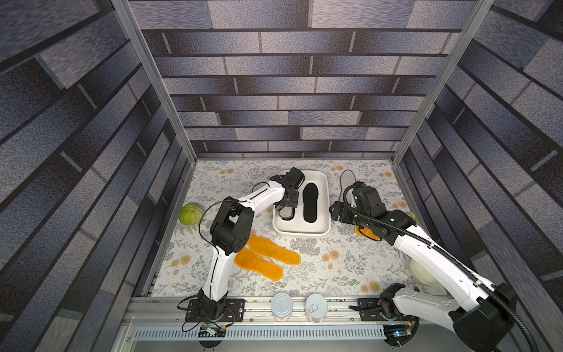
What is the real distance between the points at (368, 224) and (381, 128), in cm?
70.6
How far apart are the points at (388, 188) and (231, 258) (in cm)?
88.5
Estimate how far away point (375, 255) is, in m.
0.89
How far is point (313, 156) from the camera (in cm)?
127.4
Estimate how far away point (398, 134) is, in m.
1.16
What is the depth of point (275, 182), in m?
0.71
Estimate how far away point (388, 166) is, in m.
1.21
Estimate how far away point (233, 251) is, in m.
0.55
